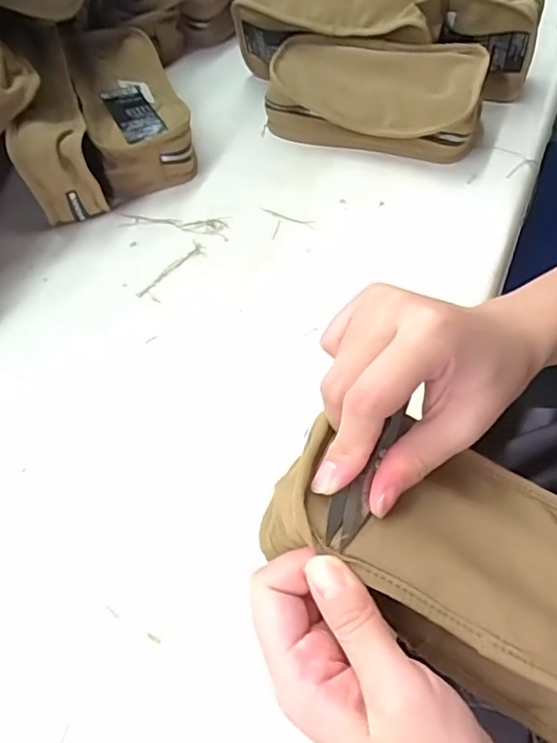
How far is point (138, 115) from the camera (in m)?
0.487
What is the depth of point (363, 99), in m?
0.458
